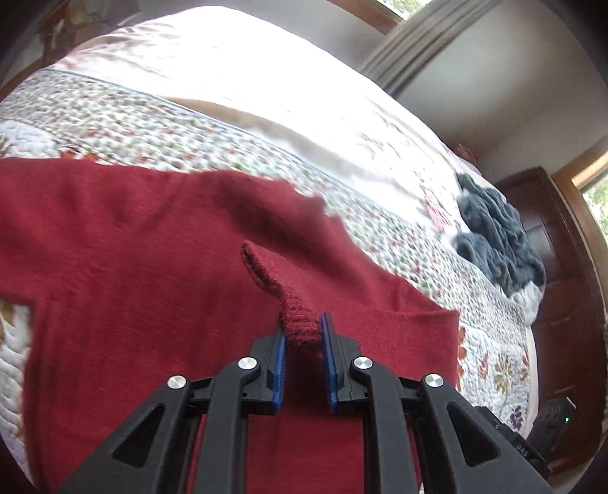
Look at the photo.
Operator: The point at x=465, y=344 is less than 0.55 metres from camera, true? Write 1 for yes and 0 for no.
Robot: 1
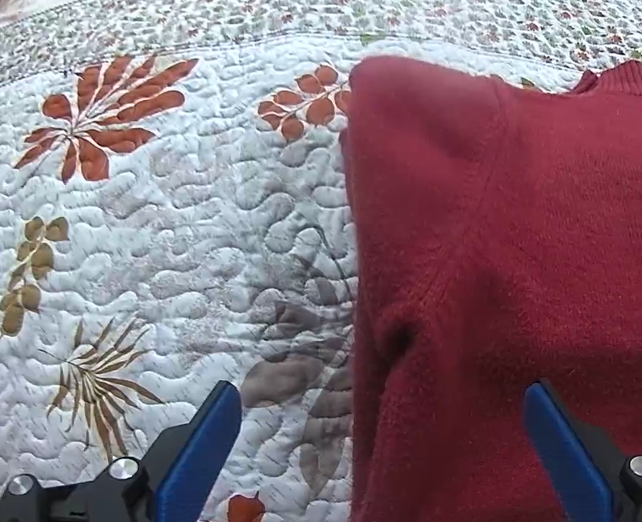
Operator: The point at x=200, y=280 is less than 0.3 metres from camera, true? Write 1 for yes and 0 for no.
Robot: 1
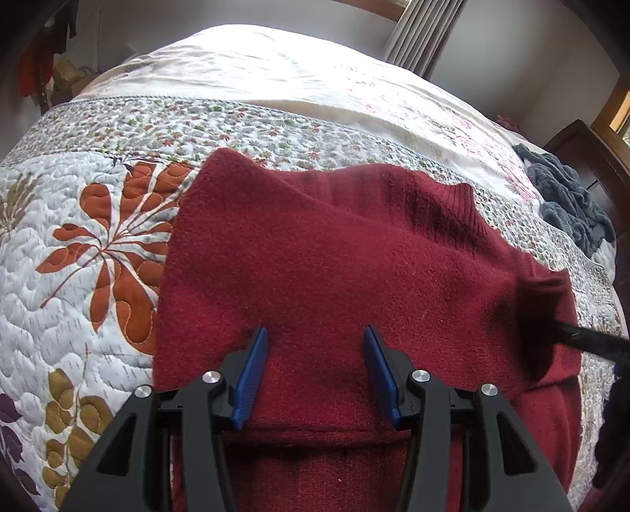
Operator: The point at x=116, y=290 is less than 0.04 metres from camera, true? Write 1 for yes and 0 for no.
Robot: 0
